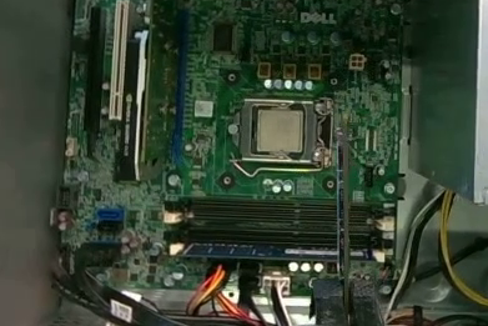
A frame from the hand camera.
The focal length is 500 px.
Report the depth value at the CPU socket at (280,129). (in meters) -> Maybe 0.356 m.
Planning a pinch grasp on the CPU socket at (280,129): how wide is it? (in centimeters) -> I'd put it at 4.4 cm.
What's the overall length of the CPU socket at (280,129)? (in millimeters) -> close to 66 mm
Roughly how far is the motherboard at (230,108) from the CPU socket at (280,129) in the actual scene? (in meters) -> The distance is about 0.040 m.
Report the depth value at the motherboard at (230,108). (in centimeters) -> Somewhere near 36.1 cm.
